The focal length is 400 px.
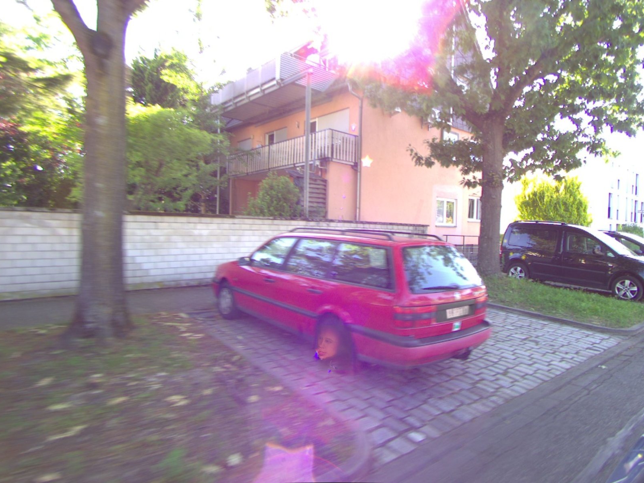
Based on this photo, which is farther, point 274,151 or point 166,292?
point 274,151

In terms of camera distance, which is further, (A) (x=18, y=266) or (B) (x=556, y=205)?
(B) (x=556, y=205)

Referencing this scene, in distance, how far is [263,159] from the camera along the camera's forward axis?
697 inches

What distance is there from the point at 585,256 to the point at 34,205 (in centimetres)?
1209

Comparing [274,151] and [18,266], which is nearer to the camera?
[18,266]

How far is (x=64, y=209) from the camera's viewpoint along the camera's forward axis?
16.6 meters

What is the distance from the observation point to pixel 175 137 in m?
7.65

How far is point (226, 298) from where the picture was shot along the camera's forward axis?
6.32 m

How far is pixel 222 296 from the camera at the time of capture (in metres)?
6.39

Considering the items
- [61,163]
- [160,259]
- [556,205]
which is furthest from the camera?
[556,205]

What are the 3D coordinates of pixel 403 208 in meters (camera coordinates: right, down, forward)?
(3.45, -1.34, 16.83)

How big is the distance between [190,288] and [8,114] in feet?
15.6

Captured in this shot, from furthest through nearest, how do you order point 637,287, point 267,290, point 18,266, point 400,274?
point 637,287 > point 18,266 > point 267,290 > point 400,274

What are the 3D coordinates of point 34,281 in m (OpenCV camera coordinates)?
(-4.66, 0.63, 6.65)

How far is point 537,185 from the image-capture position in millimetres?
21506

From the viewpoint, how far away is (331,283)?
4325mm

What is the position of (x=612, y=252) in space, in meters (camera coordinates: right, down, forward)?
(7.26, 0.26, 9.76)

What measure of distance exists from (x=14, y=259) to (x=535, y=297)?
949 centimetres

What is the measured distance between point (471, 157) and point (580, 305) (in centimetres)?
513

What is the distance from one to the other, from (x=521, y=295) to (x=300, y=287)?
5806 millimetres

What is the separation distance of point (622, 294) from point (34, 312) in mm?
12031

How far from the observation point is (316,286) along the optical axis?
448 cm

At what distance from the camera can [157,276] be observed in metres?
7.88
